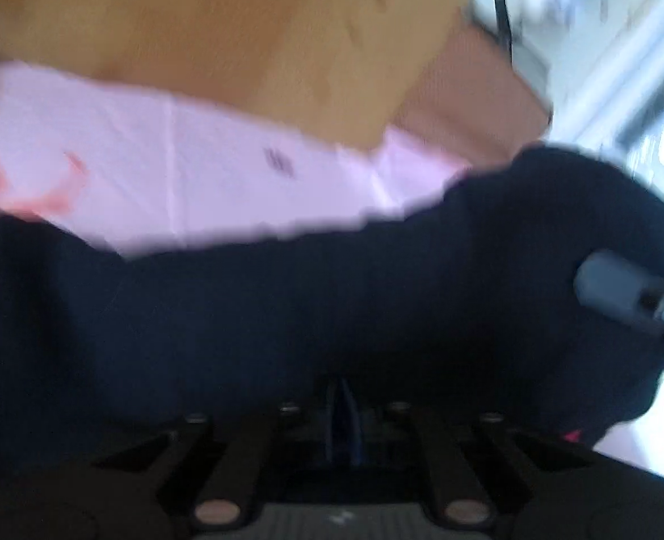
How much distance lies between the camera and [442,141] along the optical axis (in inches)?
22.73

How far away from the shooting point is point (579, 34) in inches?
20.46

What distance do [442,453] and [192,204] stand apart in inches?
10.27

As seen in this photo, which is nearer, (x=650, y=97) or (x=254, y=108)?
(x=254, y=108)

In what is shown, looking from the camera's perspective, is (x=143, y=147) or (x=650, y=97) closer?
(x=143, y=147)

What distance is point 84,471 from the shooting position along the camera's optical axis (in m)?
0.062

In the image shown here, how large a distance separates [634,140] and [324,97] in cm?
63.5

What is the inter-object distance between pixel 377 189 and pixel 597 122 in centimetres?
50.4

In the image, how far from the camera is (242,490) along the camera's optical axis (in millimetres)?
63

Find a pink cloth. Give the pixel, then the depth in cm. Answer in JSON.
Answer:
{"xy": [196, 170], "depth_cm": 32.4}

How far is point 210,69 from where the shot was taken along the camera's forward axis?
0.382 meters

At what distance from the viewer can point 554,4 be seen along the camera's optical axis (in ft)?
1.409

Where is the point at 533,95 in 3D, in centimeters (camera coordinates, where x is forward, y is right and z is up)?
(57.7, 32.2, 28.4)

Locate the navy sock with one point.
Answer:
(275, 318)

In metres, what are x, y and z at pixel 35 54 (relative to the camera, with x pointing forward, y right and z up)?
(0.280, -0.278, 0.204)

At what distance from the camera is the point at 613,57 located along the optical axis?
0.576 meters

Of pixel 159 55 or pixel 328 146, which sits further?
pixel 328 146

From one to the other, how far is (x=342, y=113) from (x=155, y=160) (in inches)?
10.16

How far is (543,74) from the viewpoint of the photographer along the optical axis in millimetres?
565
